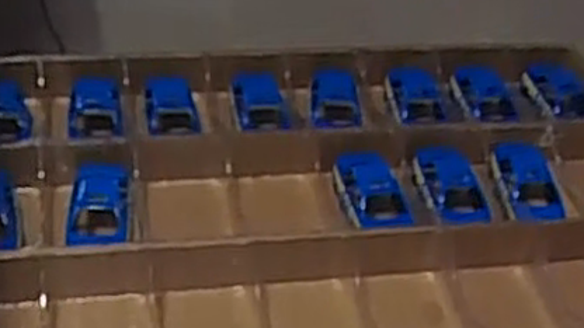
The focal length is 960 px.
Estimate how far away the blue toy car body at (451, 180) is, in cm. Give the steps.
Edges: (434, 146), (464, 223)
Physical span ≈ 7.3 cm
Span in the image = √((464 − 434)² + (223 − 146)²) = 83 px
Distance = focal length × physical span ÷ span in the image = 960 × 7.3 ÷ 83 = 84.4 cm
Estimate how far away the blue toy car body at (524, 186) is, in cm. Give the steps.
Edges: (512, 142), (539, 221)
Physical span ≈ 7.8 cm
Span in the image = √((539 − 512)² + (221 − 142)²) = 83 px
Distance = focal length × physical span ÷ span in the image = 960 × 7.8 ÷ 83 = 90.2 cm
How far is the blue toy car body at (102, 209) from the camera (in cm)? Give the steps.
Edges: (97, 163), (97, 245)
Physical span ≈ 7.0 cm
Span in the image = 245 − 163 = 82 px
Distance = focal length × physical span ÷ span in the image = 960 × 7.0 ÷ 82 = 82.0 cm
